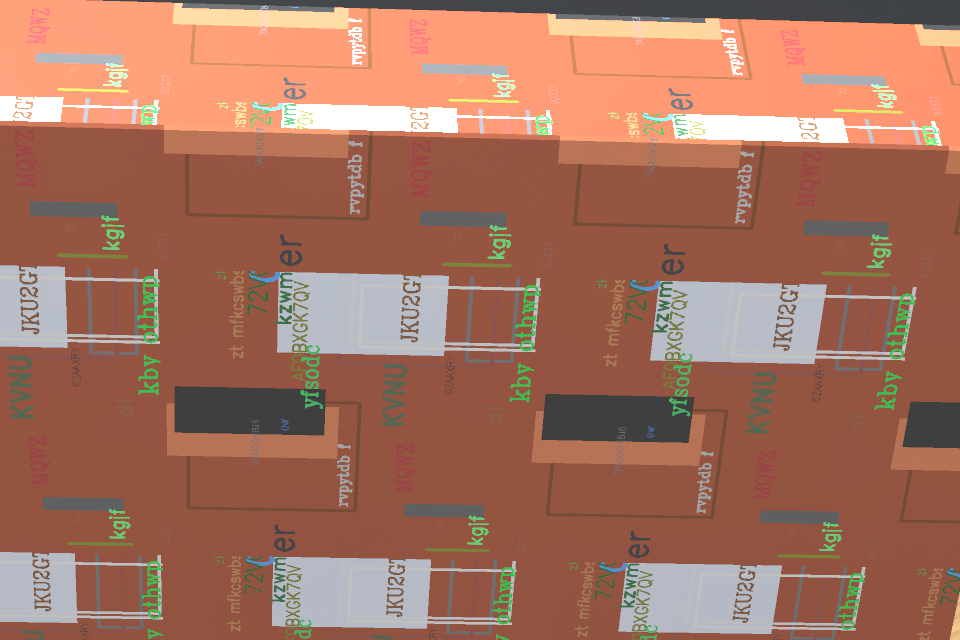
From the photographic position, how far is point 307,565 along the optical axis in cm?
74.2

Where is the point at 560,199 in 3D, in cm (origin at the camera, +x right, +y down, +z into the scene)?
(1.8, -2.7, 67.6)

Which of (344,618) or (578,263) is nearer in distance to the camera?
(578,263)

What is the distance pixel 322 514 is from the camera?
73.1 cm

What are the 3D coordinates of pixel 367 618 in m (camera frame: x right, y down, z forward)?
(-0.028, 0.075, 0.753)

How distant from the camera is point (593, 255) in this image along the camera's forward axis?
0.69 metres

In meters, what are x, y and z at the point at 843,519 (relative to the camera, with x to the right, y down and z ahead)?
(0.090, 0.049, 0.739)

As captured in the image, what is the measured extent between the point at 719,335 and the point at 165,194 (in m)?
0.14

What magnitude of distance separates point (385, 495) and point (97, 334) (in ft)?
0.28

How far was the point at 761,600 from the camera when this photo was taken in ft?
2.48

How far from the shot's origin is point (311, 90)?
26.58 inches

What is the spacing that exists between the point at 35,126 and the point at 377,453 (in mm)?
122

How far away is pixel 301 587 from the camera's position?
0.75m

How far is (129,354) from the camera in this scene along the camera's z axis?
699 mm

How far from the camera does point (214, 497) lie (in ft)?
2.38

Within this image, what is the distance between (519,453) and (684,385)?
4.4 cm

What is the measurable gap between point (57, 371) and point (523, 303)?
0.364 feet

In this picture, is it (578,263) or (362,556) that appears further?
(362,556)

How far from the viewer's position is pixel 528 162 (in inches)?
26.37
